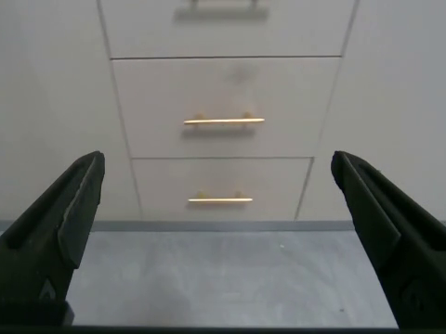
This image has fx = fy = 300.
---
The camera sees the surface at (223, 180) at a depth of 719 mm.
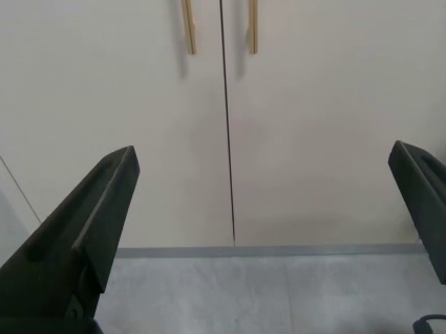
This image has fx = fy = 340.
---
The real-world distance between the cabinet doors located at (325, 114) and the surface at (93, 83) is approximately 331 mm.
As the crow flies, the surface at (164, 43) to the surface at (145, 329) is 555 mm.
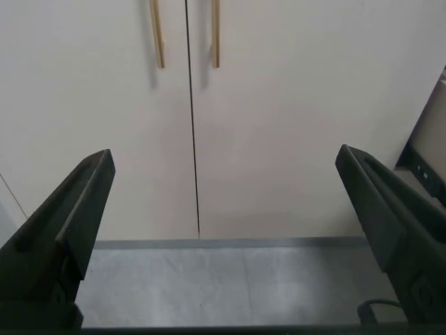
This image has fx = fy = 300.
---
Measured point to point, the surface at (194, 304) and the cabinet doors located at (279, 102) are 491 mm apart.
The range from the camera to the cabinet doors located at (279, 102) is 486 mm.
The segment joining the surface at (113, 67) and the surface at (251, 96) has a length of 211 mm.
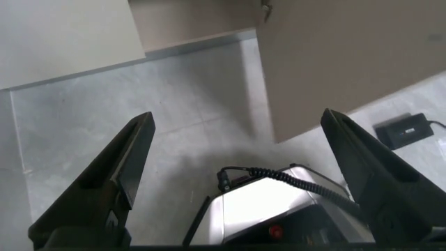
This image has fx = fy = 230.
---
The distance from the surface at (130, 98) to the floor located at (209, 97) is 251 mm.
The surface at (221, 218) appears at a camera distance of 494 mm.
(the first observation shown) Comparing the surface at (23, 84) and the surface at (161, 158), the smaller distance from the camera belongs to the surface at (23, 84).
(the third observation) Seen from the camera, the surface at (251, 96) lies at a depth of 475 mm.
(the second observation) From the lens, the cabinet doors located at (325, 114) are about 498 mm away.
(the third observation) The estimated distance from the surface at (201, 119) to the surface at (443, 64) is 369 mm.
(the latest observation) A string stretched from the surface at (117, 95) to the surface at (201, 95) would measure 262 mm.
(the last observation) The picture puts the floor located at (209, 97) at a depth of 769 mm.
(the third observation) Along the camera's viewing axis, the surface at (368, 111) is 509 mm out.
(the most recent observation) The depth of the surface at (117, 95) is 707 mm.
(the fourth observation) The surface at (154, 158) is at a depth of 708 mm.
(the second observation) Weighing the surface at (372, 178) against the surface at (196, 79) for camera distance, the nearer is the surface at (196, 79).
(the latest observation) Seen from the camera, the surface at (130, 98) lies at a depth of 714 mm.
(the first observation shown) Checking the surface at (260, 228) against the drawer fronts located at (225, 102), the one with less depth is the drawer fronts located at (225, 102).
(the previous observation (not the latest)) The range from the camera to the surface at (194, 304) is 690 mm.
